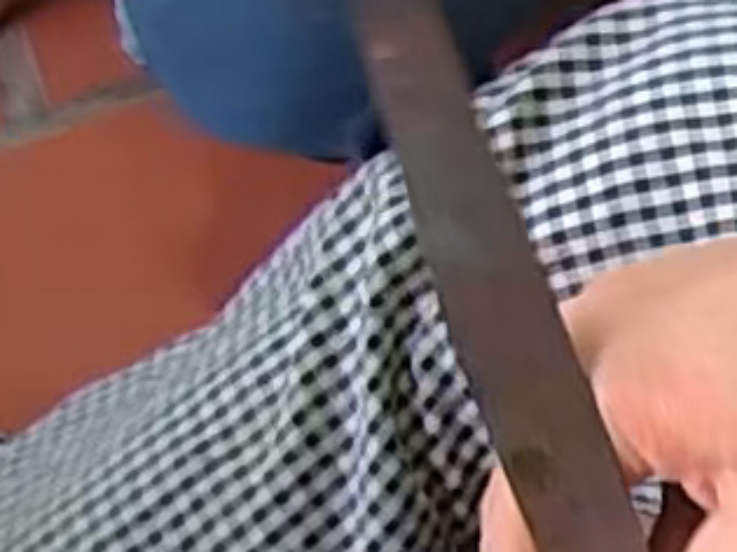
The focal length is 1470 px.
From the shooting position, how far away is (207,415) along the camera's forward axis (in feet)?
1.450

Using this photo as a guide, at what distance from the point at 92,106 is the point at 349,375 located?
0.338 metres

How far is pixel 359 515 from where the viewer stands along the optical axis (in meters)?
0.414

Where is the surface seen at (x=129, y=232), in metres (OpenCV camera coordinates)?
(-0.105, -0.019, 0.674)

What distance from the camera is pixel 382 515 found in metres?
0.409

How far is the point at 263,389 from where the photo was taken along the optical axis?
433mm

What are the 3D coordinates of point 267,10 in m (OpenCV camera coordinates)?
(-0.026, -0.070, 0.398)

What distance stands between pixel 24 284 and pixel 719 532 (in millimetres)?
493

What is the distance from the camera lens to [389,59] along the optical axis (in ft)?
0.709

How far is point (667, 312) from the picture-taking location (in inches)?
9.18

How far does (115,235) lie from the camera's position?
26.54 inches

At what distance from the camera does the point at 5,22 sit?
0.760 meters

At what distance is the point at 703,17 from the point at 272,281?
15.7cm

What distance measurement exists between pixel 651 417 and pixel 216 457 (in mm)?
225

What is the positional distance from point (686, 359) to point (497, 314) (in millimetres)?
30

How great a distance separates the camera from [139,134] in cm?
68.3

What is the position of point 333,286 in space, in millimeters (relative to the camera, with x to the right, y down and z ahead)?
(-10, 3, 429)

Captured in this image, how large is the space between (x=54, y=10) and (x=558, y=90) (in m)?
0.405
